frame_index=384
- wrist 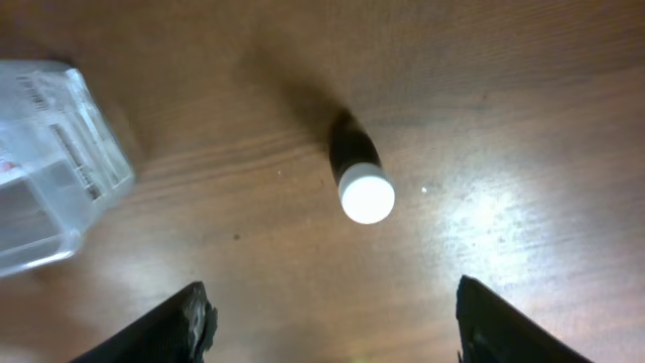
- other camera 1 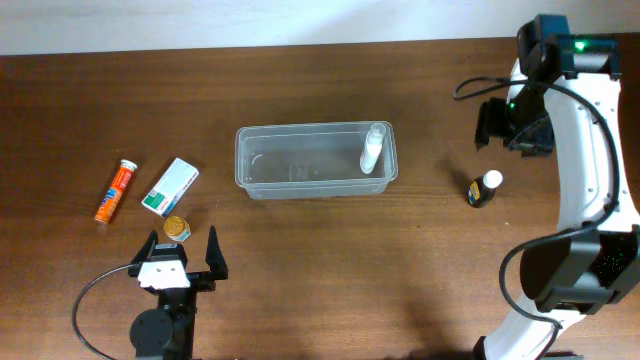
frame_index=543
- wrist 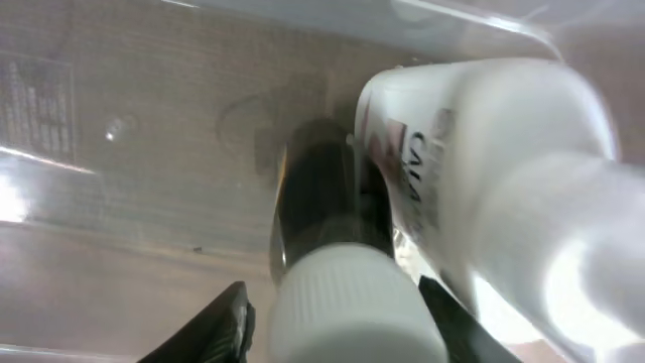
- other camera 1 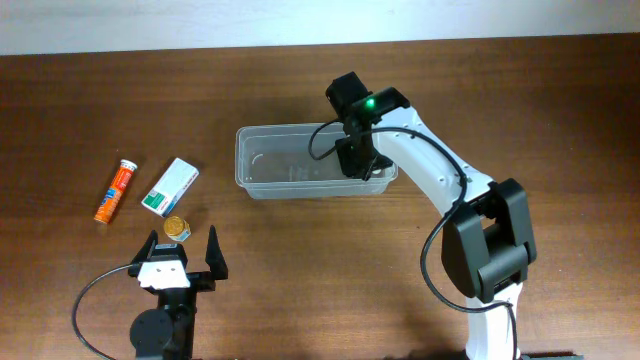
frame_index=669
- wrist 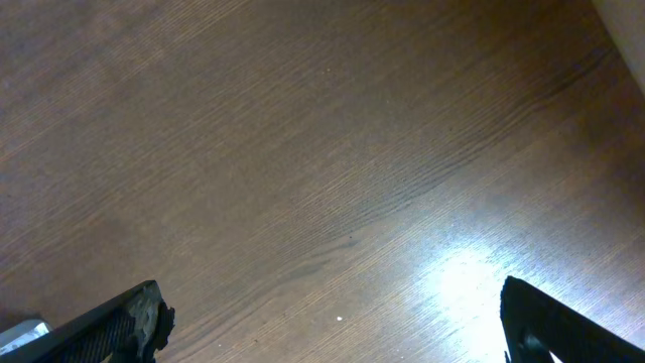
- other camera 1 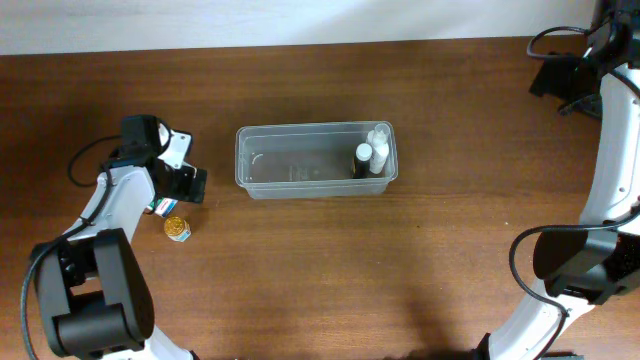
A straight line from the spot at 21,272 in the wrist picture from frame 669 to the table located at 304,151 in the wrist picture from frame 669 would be 31.0 cm long.
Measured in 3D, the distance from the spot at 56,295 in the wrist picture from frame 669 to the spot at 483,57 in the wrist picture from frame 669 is 51.7 cm.
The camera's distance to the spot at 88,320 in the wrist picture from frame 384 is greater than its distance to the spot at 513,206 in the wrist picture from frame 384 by 5.3 cm.
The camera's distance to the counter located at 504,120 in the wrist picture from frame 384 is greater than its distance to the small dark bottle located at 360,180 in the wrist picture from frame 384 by 9.6 cm.
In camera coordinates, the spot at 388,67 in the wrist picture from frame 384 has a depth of 25.6 cm.
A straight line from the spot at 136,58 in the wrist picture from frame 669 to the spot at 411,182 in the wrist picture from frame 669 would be 31.5 cm long.
